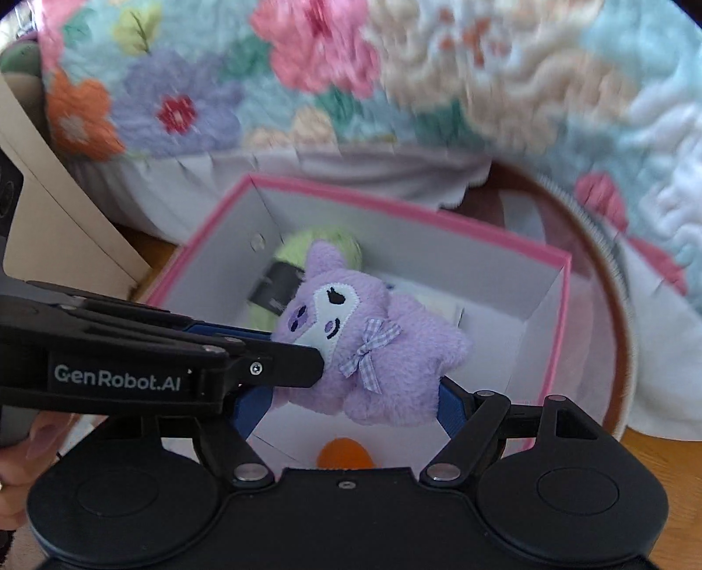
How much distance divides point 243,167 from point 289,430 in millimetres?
264

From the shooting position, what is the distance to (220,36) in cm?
20.5

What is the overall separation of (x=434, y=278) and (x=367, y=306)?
0.16 meters

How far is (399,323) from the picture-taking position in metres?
0.13

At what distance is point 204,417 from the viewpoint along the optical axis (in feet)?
0.26

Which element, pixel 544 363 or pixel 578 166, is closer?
pixel 578 166

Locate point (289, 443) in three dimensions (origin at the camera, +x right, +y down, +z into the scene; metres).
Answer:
(-0.049, 0.119, 0.260)

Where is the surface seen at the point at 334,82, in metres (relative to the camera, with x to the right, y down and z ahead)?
(-0.010, -0.177, 0.218)

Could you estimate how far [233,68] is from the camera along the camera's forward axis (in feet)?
0.76

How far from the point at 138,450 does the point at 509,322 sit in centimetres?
28.8

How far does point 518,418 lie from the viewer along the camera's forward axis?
7.7 cm

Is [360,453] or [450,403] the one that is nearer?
[450,403]

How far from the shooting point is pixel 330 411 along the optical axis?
0.443ft

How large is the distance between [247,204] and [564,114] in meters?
0.27

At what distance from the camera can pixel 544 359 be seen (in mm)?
174

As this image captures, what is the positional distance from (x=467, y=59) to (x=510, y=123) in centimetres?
4.7

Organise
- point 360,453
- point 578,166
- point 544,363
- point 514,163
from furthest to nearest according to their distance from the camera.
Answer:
point 360,453, point 514,163, point 544,363, point 578,166

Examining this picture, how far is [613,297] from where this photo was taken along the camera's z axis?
170 mm

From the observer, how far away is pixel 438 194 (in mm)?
287

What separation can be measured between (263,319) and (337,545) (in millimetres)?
225

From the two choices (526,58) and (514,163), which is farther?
(514,163)

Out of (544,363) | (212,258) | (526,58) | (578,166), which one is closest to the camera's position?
(526,58)

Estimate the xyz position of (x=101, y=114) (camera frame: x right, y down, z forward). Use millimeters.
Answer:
(-275, -212, 241)
